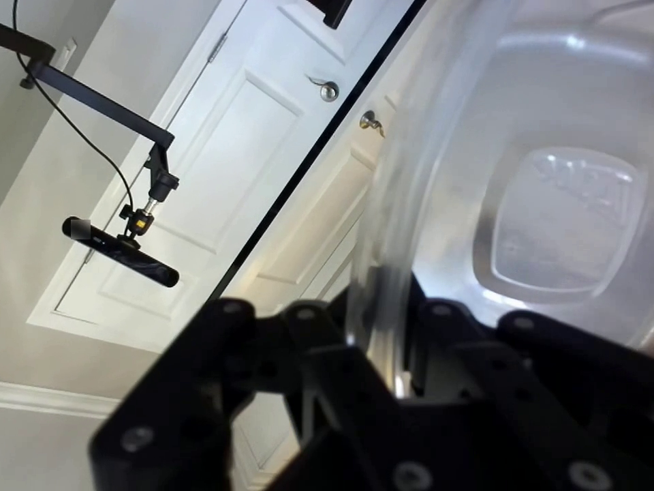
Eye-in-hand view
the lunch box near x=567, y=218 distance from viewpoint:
20.7 centimeters
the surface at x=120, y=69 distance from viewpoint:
125.3 centimeters
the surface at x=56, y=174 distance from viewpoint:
129.8 centimeters
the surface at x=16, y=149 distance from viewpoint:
127.6 centimeters
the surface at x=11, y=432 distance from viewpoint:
141.3 centimeters
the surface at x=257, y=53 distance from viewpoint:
135.9 centimeters
